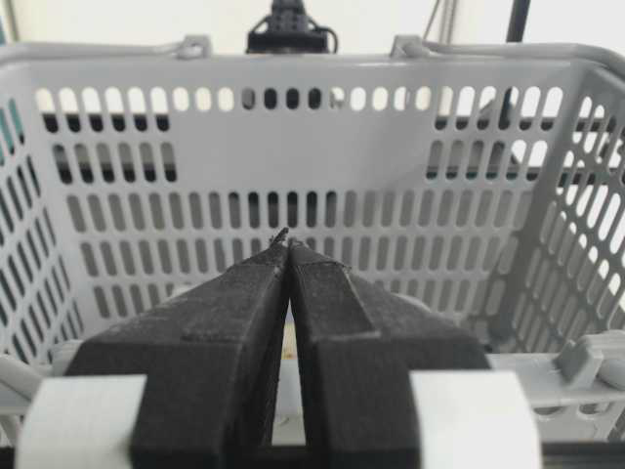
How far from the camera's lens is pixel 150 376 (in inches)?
3.06

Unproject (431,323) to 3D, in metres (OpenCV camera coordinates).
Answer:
(0.019, 0.014, 0.091)

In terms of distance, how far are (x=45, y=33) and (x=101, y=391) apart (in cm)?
98.8

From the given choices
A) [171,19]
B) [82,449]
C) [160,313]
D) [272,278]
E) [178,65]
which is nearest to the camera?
[82,449]

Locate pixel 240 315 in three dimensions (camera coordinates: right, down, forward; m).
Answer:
(-0.009, 0.013, 0.097)

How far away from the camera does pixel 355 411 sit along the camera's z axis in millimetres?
74

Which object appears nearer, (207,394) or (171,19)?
(207,394)

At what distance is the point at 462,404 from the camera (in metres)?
0.073

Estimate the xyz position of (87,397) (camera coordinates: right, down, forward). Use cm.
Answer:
(-2.6, 2.0, 7.5)

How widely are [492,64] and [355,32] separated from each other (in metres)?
0.590

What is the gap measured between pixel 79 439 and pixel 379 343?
1.52 inches

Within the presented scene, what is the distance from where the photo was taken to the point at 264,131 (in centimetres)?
42.3

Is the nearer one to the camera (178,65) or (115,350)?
(115,350)

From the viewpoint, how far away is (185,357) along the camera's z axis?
0.265 ft

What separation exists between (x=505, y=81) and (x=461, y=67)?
3.3 centimetres

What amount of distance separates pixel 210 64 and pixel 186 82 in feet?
0.066

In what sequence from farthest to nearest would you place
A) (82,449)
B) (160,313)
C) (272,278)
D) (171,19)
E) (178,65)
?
(171,19)
(178,65)
(272,278)
(160,313)
(82,449)

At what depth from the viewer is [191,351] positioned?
8.2cm

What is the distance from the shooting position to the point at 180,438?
7.0cm

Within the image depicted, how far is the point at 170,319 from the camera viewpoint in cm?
9.5

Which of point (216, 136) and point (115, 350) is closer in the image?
point (115, 350)

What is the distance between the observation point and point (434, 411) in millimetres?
72

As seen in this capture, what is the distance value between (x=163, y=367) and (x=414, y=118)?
0.372m
